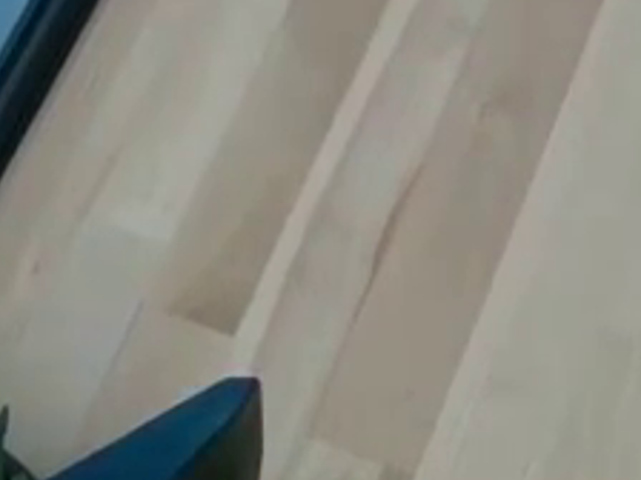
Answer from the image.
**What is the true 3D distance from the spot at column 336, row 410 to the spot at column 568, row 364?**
93 millimeters

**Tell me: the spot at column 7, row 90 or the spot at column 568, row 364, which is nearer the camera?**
the spot at column 568, row 364

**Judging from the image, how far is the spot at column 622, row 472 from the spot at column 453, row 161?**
146 millimeters

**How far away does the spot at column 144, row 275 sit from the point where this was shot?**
417 millimeters

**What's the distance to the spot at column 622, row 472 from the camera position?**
330 millimeters

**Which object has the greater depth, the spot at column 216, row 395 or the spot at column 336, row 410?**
the spot at column 336, row 410

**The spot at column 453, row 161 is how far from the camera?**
394 millimeters

